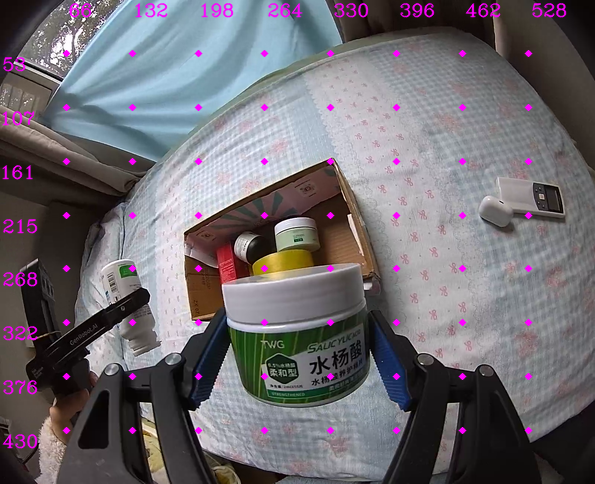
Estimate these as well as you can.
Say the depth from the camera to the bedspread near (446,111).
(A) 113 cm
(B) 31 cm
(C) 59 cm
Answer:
(B) 31 cm
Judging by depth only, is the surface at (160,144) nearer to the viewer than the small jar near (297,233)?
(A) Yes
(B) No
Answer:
(B) No
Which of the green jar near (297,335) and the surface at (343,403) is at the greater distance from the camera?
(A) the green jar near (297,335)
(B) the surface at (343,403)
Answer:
(B) the surface at (343,403)
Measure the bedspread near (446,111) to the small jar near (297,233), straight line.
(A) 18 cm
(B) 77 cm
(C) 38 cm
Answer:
(C) 38 cm
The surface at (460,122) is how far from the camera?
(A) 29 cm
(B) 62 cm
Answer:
(A) 29 cm
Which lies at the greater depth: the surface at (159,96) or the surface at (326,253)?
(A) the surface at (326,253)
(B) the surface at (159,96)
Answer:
(B) the surface at (159,96)
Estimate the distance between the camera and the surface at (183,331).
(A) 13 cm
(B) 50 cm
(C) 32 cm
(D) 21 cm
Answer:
(B) 50 cm
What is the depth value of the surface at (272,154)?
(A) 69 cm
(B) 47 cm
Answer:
(B) 47 cm
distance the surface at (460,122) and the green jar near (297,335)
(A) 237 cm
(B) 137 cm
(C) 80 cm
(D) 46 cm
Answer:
(D) 46 cm
